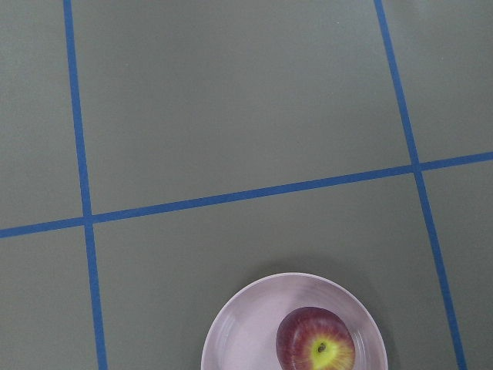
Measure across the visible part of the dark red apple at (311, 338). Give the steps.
True size ~ 7.2 cm
Opposite edges: (276, 338), (350, 338)
Size in pixels = 350 - 276 = 74 px
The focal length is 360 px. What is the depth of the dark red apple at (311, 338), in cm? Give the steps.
Distance from the camera = focal length * true size / size in pixels = 360 * 7.2 / 74 = 35.0 cm
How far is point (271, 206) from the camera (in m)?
0.43
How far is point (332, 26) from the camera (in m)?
0.47
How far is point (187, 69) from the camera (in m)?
0.45
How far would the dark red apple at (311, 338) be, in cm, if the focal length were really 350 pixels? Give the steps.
Distance from the camera = focal length * true size / size in pixels = 350 * 7.2 / 74 = 34.1 cm
